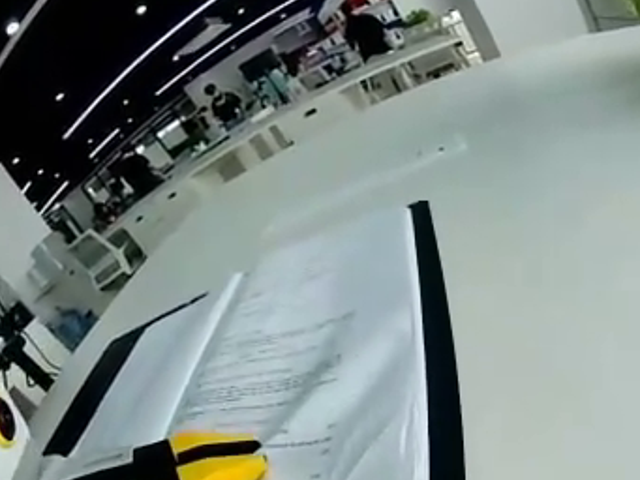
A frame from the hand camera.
The camera sees point 485,372 at a depth of 171 millimetres.
From the camera's viewpoint, the farther of point 353,83 and point 351,257 is point 353,83.
In the real scene, point 372,267 and point 485,372 are separated by 136 millimetres, point to point.
In camera coordinates, point 560,92 has a depth of 457 millimetres.
The distance between the lens and point 610,336 is 146 millimetres.
The distance between the lens and point 92,336 is 645 millimetres.
Between point 351,257 and point 353,83, the distance is 2217 millimetres.
The range from the camera to point 372,267 is 295 millimetres.
